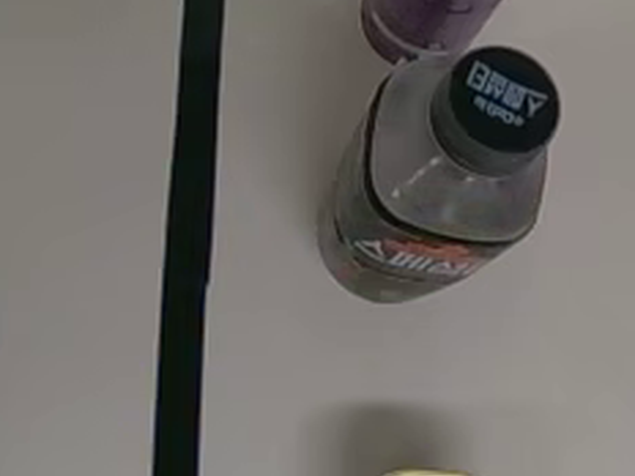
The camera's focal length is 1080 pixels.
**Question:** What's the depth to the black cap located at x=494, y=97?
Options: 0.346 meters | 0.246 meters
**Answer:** 0.346 meters

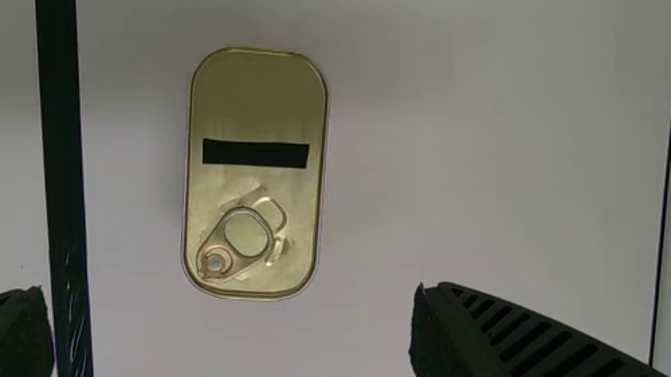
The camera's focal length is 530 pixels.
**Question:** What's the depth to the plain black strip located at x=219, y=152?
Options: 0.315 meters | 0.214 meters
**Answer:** 0.214 meters

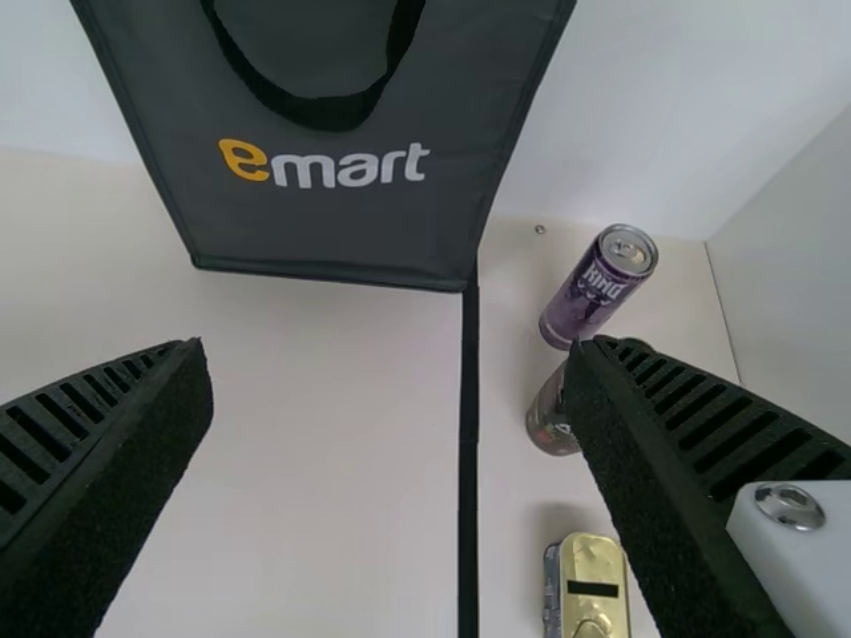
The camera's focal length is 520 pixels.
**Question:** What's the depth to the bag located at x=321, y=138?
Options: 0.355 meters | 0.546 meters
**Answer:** 0.355 meters

